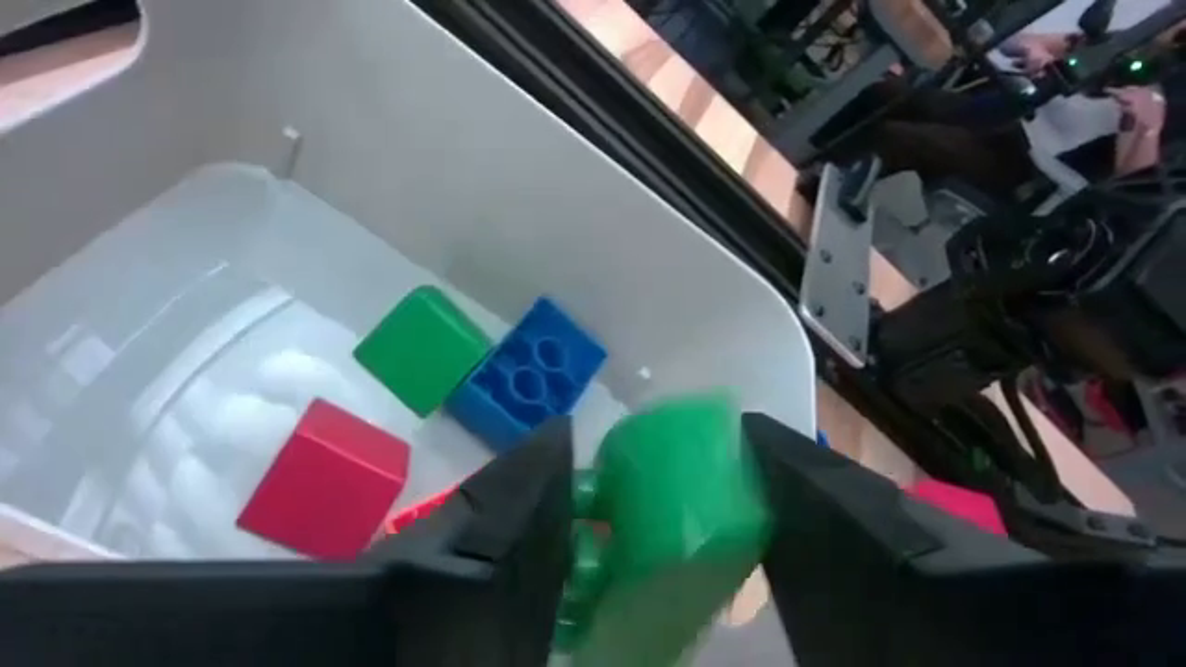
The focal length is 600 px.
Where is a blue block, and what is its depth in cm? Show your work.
Location: (532, 371)
Edge pixels: (480, 436), (578, 328)
Size in the image = sqrt((578 - 480)**2 + (436 - 328)**2) = 146 px
Real size ~ 5.1 cm
Distance = focal length * real size / size in the image = 600 * 5.1 / 146 = 21.0 cm
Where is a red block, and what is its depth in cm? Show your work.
Location: (327, 477)
Edge pixels: (277, 456), (382, 522)
Size in the image = sqrt((382 - 277)**2 + (522 - 456)**2) = 124 px
Real size ~ 3.0 cm
Distance = focal length * real size / size in the image = 600 * 3.0 / 124 = 14.5 cm
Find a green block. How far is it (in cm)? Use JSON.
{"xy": [671, 499], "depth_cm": 9.1}
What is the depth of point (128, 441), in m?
0.140
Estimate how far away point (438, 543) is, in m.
0.061
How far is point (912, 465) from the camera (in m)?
0.348
